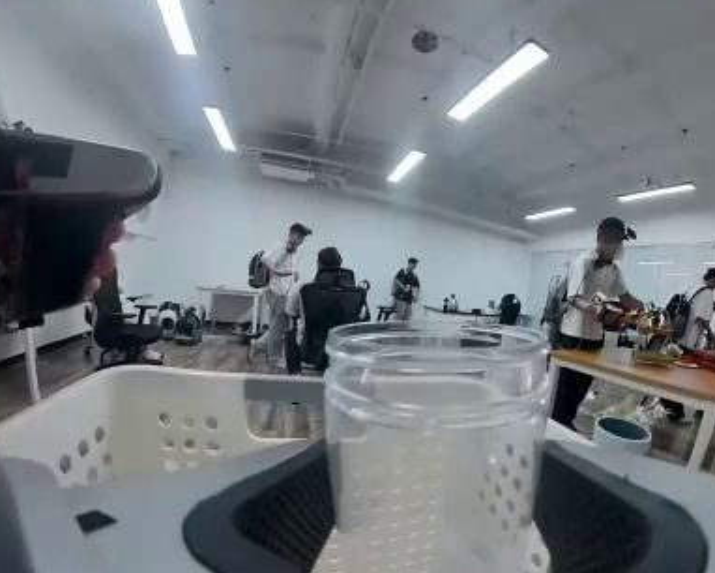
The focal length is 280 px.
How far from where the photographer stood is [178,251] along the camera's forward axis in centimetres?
507.5

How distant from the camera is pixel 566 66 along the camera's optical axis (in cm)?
205.6

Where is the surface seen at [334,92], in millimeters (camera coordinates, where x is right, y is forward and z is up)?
(-399, 3290, 2420)

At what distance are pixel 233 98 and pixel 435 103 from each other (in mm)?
2780

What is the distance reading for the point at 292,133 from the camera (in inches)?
169.67

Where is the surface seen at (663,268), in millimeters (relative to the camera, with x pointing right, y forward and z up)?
(4905, 2915, 386)

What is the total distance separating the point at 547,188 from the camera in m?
4.994

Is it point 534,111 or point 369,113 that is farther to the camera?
point 369,113

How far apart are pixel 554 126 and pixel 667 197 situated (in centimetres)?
249.5

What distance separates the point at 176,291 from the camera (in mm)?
5073

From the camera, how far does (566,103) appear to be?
102.08 inches

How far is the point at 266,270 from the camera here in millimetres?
3026

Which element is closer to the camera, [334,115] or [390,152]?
[334,115]

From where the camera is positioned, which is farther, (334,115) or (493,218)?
(493,218)

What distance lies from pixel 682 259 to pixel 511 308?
334.3 centimetres

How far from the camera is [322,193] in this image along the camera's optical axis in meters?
5.437

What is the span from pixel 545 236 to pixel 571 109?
356.2 centimetres
